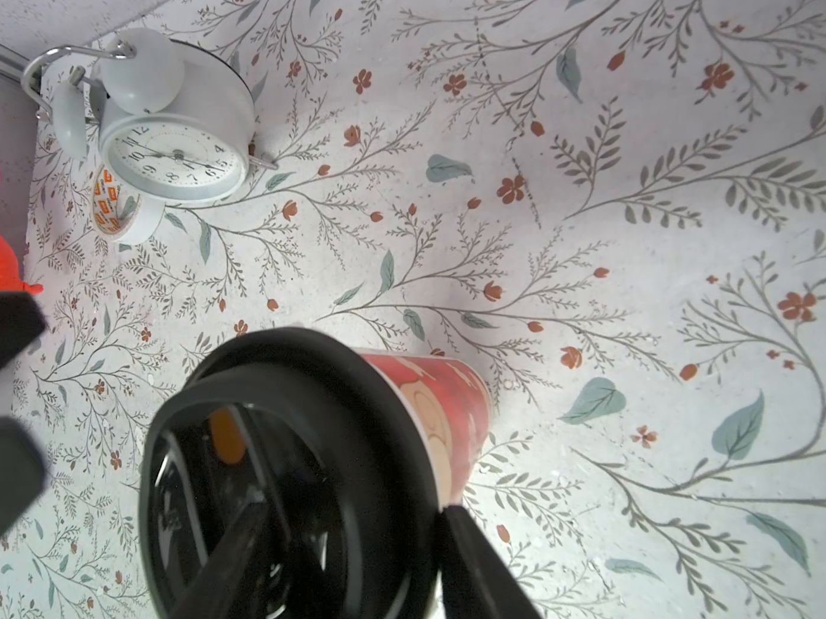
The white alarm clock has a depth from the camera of 254 mm.
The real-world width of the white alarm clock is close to 131 mm.
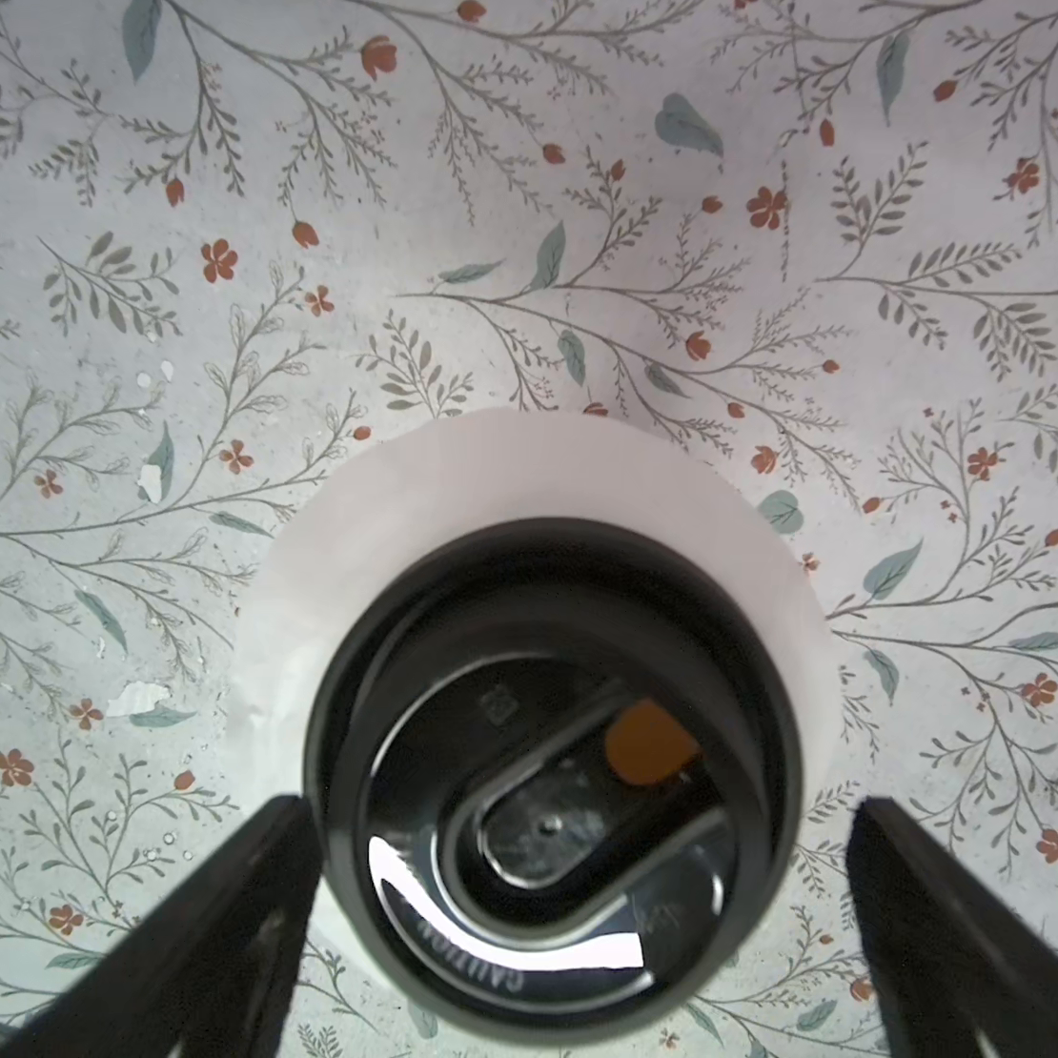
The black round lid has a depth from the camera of 108 mm.
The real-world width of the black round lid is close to 82 mm.
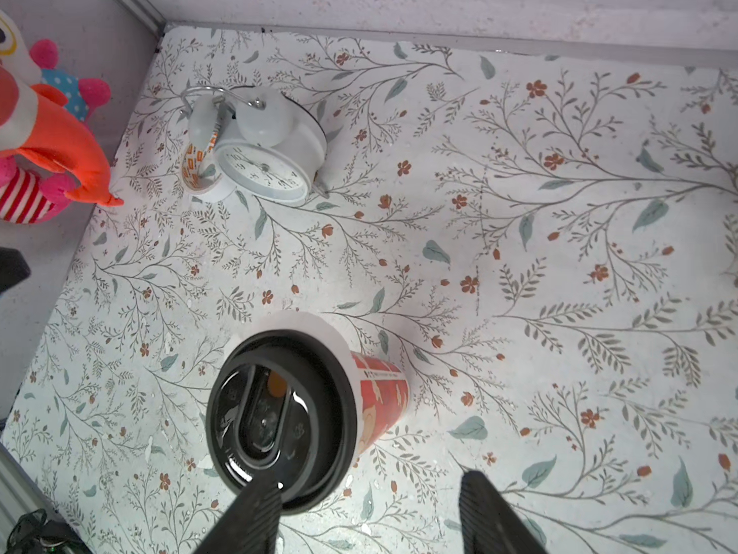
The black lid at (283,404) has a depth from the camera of 175 mm.
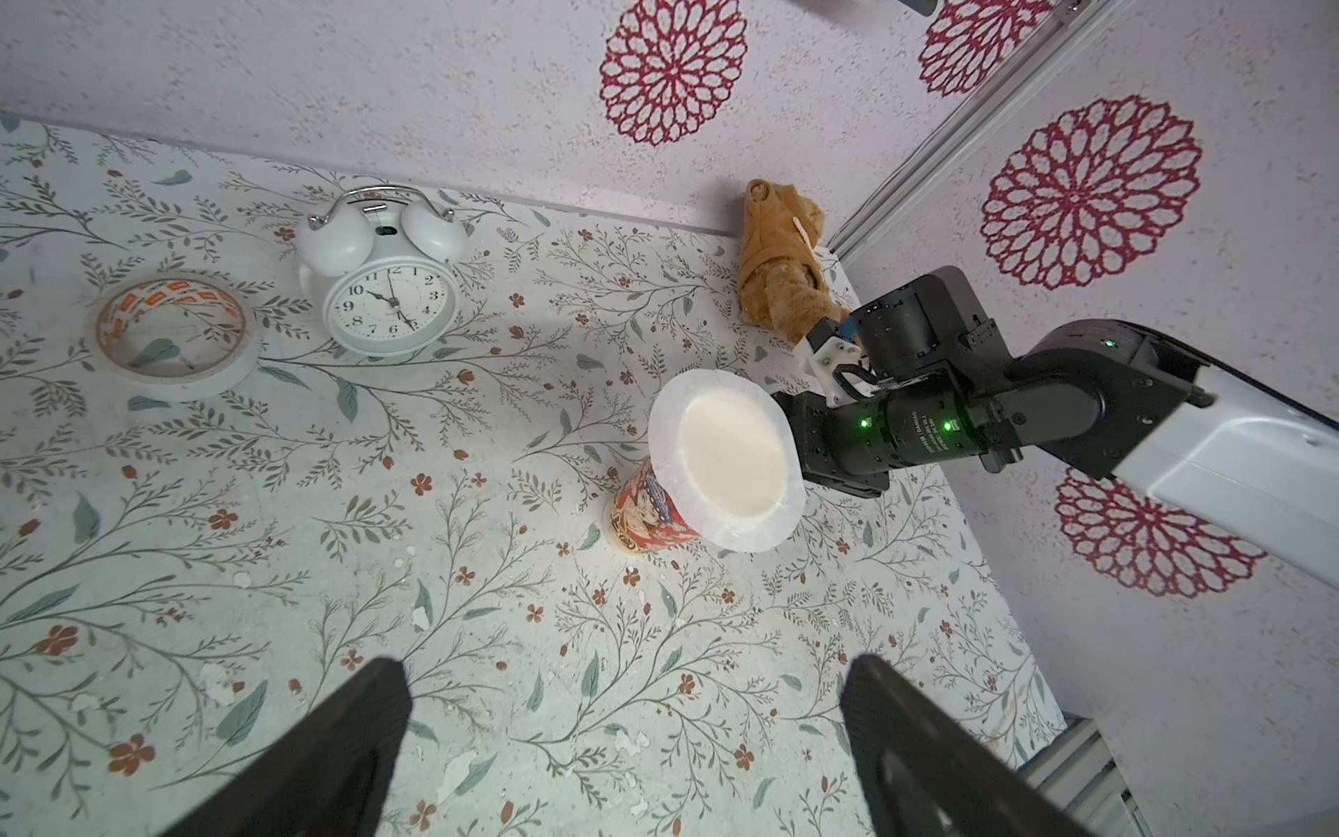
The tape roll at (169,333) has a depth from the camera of 347 mm.
